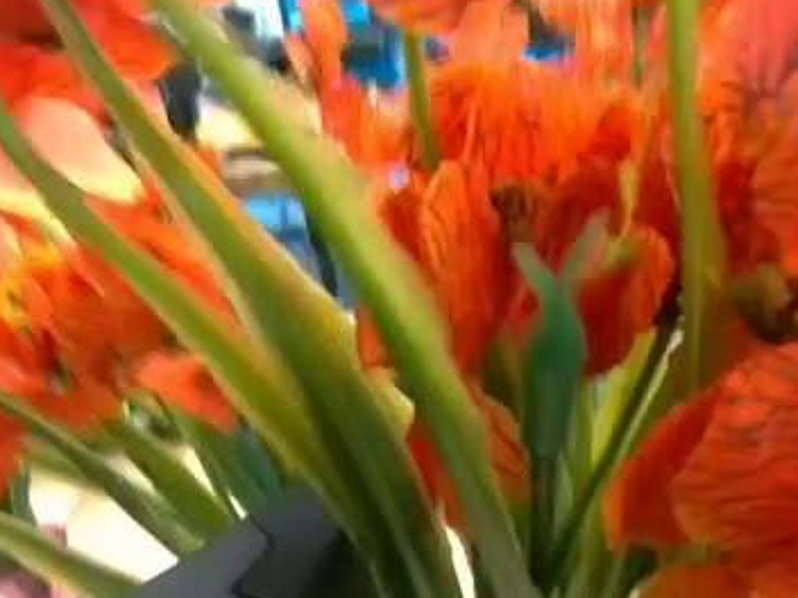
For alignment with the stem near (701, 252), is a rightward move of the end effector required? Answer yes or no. Yes
